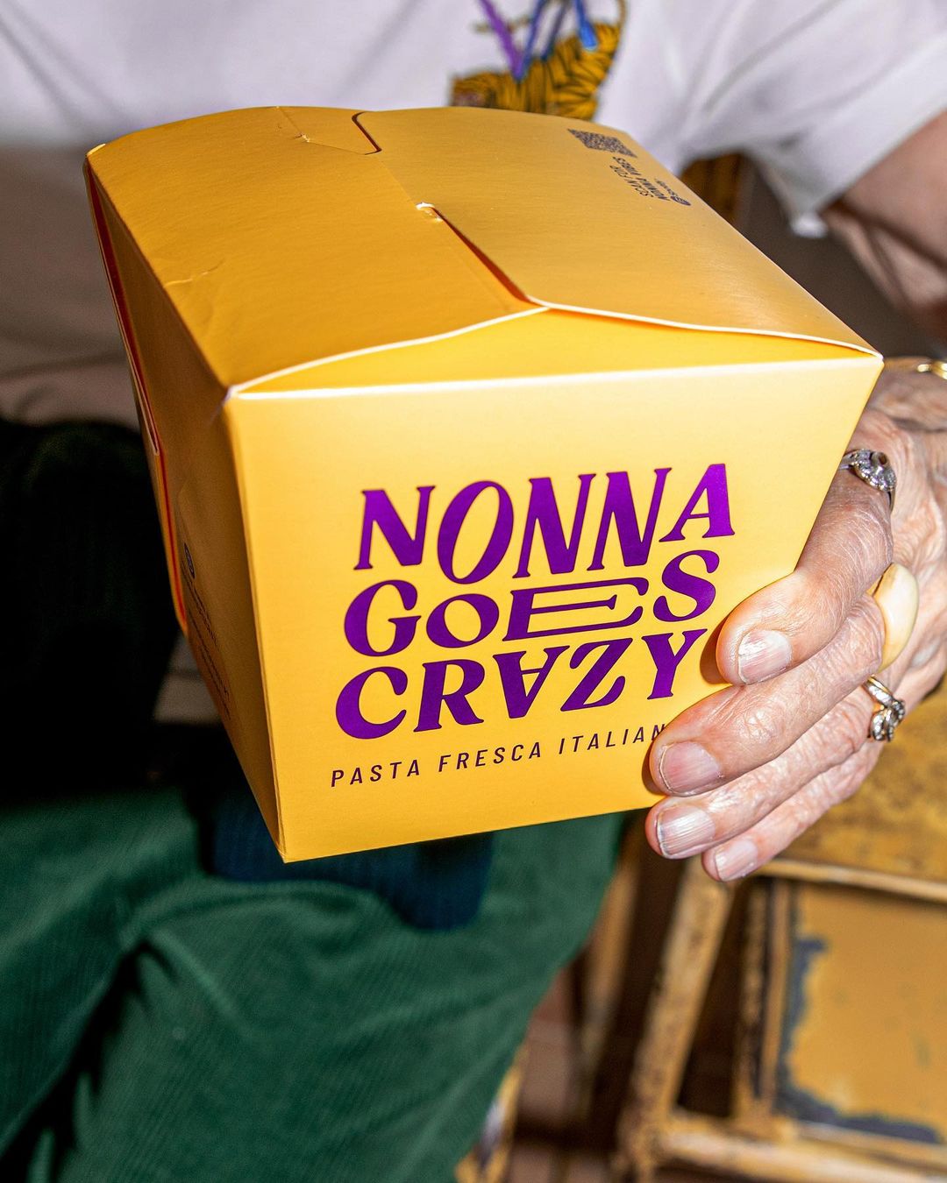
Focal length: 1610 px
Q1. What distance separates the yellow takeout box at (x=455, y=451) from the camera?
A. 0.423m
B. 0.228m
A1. B.

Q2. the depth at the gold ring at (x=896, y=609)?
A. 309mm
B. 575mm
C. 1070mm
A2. A.

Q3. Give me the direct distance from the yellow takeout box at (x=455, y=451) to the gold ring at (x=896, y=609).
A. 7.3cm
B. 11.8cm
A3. B.

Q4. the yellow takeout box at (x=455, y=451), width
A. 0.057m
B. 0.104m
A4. B.

